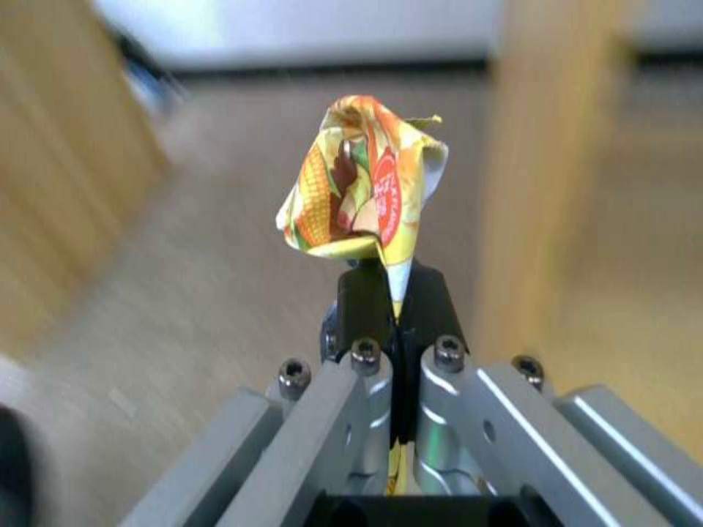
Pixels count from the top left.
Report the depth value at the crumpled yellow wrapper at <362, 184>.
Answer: about 130 mm
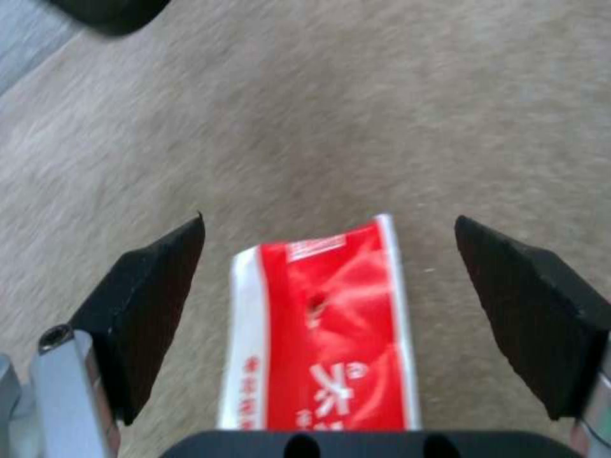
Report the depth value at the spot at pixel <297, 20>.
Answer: about 309 mm
